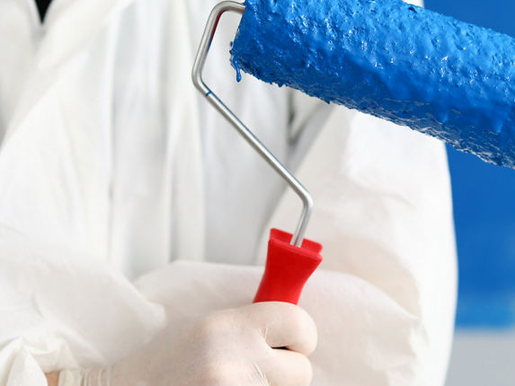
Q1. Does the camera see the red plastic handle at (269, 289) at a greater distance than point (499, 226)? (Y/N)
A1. N.

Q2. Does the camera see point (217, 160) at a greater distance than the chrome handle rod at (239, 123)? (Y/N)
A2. Y.

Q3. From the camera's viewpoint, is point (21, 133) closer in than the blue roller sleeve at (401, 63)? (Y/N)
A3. N.

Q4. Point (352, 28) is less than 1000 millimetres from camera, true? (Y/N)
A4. Y.

